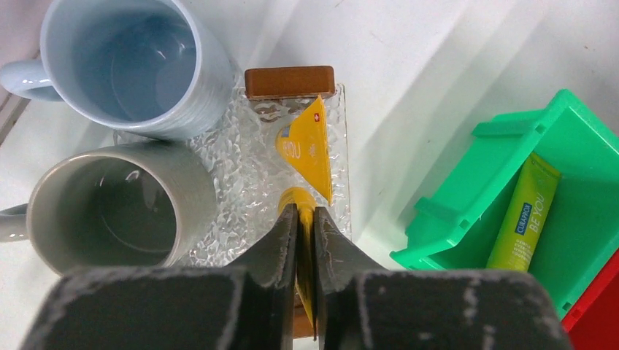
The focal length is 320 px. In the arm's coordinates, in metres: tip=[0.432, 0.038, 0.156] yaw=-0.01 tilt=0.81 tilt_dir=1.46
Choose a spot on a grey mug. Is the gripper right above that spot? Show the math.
Grey mug: at (119, 209)
Going straight down, the gripper lands at: (293, 186)
Error right in the image ~ -0.149 m
Error up in the image ~ -0.017 m
Image right, in the arm's axes = (cos(yaw), sin(yaw)) = (cos(-0.01), sin(-0.01)) = (1.000, -0.010)
Image up, in the arm's axes = (-sin(yaw), cos(yaw)) = (0.010, 1.000)
Move = error right * image right + error up * image up = -0.149 * (1.000, -0.010) + (-0.017) * (0.010, 1.000) = (-0.149, -0.016) m
New position = tip + move = (0.432, 0.038) + (-0.149, -0.016) = (0.283, 0.022) m
Distance to move = sqrt((-0.149)**2 + (-0.016)**2) = 0.150 m
Lined up (within 0.02 m)? 0.150 >= 0.02, so no
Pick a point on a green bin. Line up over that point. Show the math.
Green bin: at (560, 131)
Going straight down, the gripper lands at: (293, 186)
Error right in the image ~ 0.218 m
Error up in the image ~ 0.047 m
Image right, in the arm's axes = (cos(yaw), sin(yaw)) = (cos(-0.01), sin(-0.01)) = (1.000, -0.010)
Image up, in the arm's axes = (-sin(yaw), cos(yaw)) = (0.010, 1.000)
Move = error right * image right + error up * image up = 0.218 * (1.000, -0.010) + 0.047 * (0.010, 1.000) = (0.218, 0.045) m
New position = tip + move = (0.432, 0.038) + (0.218, 0.045) = (0.650, 0.083) m
Distance to move = sqrt(0.218**2 + 0.045**2) = 0.223 m
Lined up already (within 0.02 m)? 0.223 >= 0.02, so no
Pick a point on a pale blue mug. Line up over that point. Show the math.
Pale blue mug: at (134, 65)
Going straight down, the gripper lands at: (293, 186)
Error right in the image ~ -0.131 m
Error up in the image ~ 0.103 m
Image right, in the arm's axes = (cos(yaw), sin(yaw)) = (cos(-0.01), sin(-0.01)) = (1.000, -0.010)
Image up, in the arm's axes = (-sin(yaw), cos(yaw)) = (0.010, 1.000)
Move = error right * image right + error up * image up = -0.131 * (1.000, -0.010) + 0.103 * (0.010, 1.000) = (-0.130, 0.104) m
New position = tip + move = (0.432, 0.038) + (-0.130, 0.104) = (0.302, 0.142) m
Distance to move = sqrt((-0.130)**2 + 0.104**2) = 0.166 m
Lined up already (within 0.02 m)? 0.166 >= 0.02, so no
